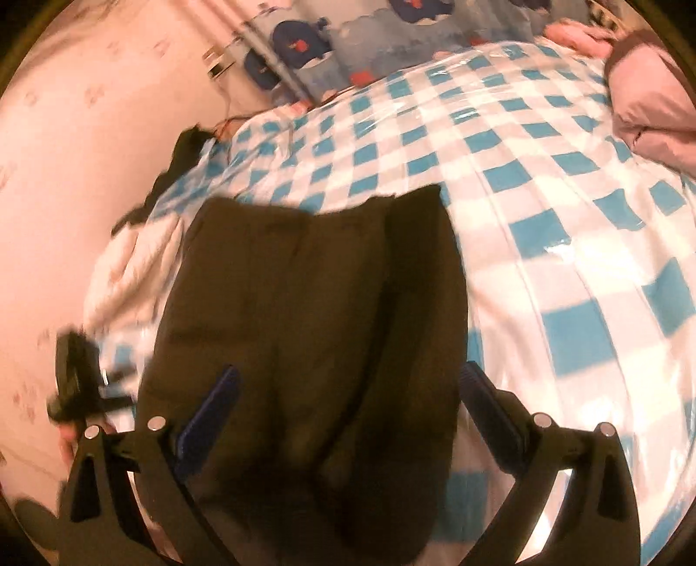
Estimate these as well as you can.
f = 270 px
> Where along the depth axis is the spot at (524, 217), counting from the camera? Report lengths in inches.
9.4
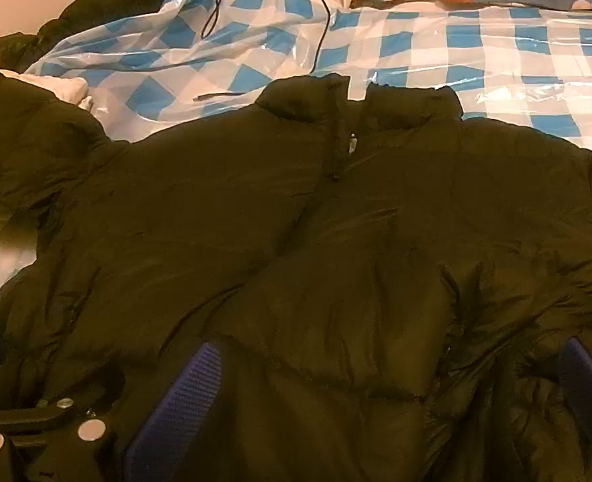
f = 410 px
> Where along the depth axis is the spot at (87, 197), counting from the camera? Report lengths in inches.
14.7
